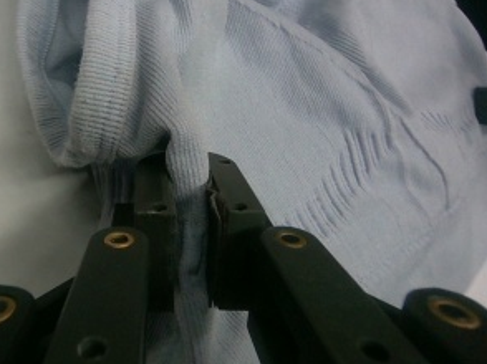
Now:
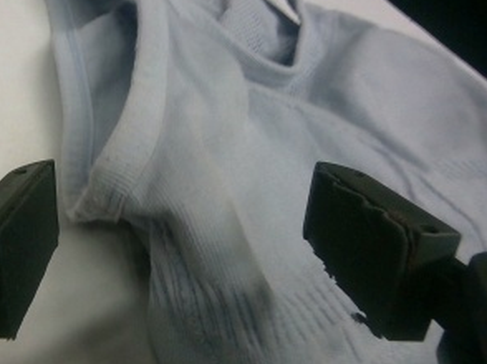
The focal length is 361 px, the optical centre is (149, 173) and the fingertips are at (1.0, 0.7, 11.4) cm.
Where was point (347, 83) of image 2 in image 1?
[342, 9]
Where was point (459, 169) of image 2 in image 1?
[435, 121]
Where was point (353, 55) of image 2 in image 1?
out of view
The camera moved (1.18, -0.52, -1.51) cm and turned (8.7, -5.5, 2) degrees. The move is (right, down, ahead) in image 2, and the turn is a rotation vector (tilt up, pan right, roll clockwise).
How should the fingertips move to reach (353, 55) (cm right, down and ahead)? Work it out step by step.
Match in image 1: out of view, so can't triangulate
Depth: about 23.6 cm
Right of the camera: about 13.5 cm
Down from the camera: about -7.8 cm
From the fingertips = (right, down, depth) - fingertips = (13.5, -7.8, 23.6) - (1.0, 0.7, 11.4) = (12.5, -8.5, 12.2) cm
Would the fingertips close on that exact spot? no
